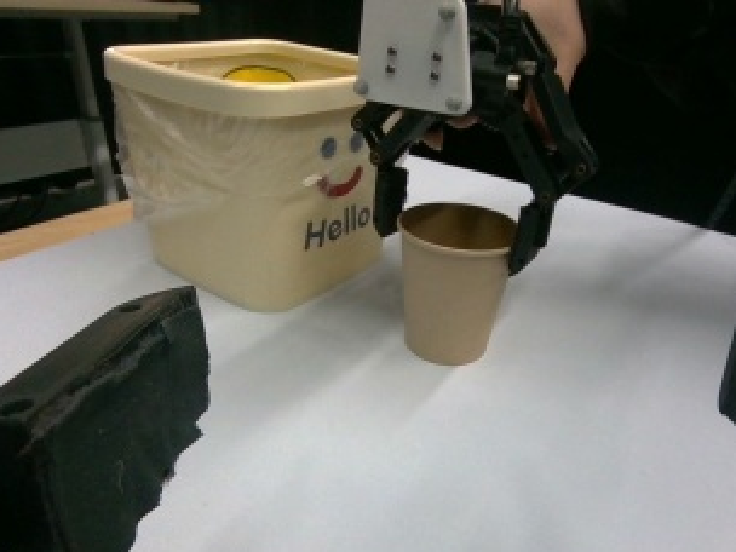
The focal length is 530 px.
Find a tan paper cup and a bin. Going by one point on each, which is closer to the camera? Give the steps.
Tan paper cup: at (458, 236), depth ≈ 34.3 cm
Bin: at (248, 173), depth ≈ 30.6 cm
Depths: 30.6 < 34.3
Closer: bin
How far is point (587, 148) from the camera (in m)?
0.258
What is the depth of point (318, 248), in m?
0.359
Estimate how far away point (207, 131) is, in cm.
30.3
